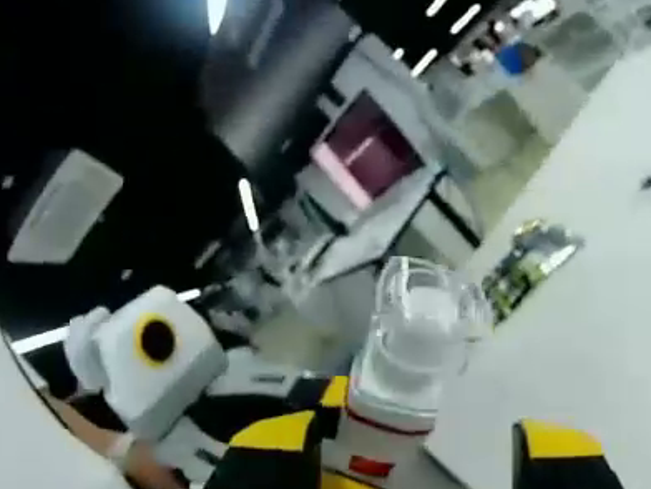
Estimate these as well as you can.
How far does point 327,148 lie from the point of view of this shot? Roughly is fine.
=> 90 cm
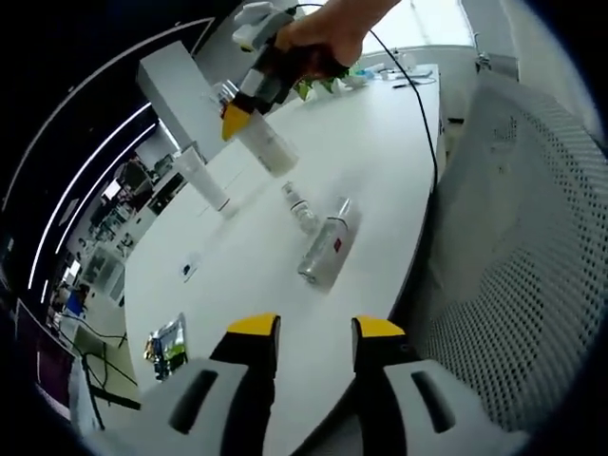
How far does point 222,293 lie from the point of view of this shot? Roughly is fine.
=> 29 cm
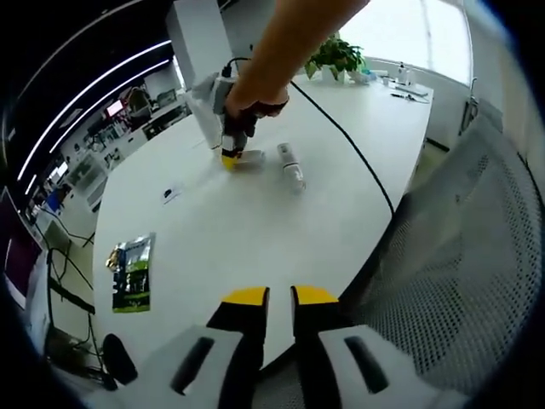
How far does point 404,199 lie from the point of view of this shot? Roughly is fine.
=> 24 cm
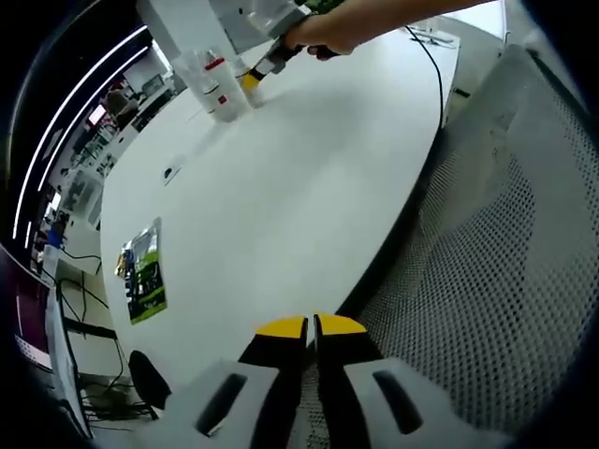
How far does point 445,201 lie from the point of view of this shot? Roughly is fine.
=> 16 cm
